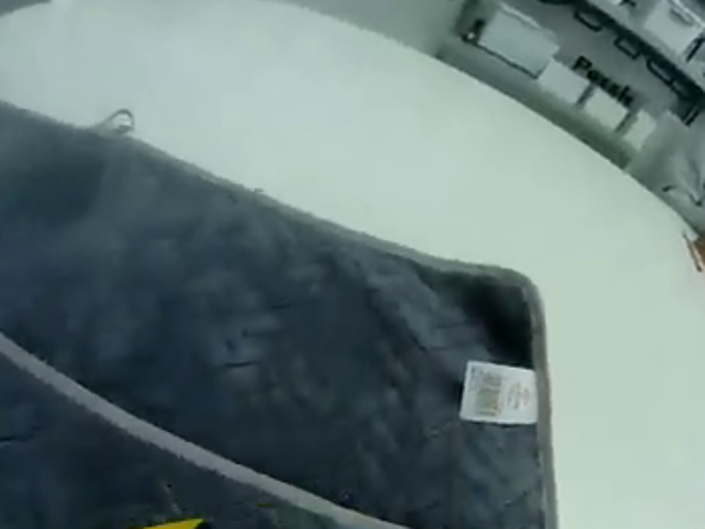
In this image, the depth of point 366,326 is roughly 219 mm.
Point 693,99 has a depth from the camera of 1910 mm.
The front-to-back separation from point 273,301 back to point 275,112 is 184 mm.
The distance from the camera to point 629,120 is 1908 mm.
